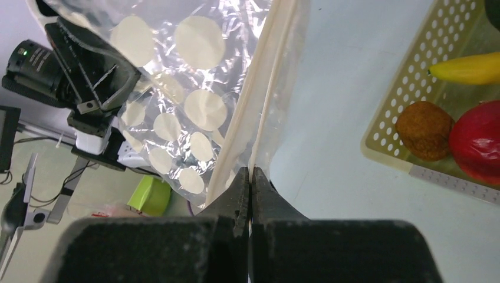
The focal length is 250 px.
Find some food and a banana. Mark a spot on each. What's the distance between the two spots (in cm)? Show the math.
Food: pixel (424, 124), depth ≈ 26.6 cm
Banana: pixel (471, 70), depth ≈ 26.9 cm
Gap across the image ≈ 7.8 cm
Depth gap = 26.9 - 26.6 = 0.3 cm
Straight-line distance = √(gap across the image² + depth gap²) = √(7.8² + 0.3²) = 7.8 cm
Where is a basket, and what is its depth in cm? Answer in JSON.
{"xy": [457, 33], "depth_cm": 31.0}
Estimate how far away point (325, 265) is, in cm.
3.1
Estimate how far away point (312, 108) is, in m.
0.509
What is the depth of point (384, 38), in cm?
43.9
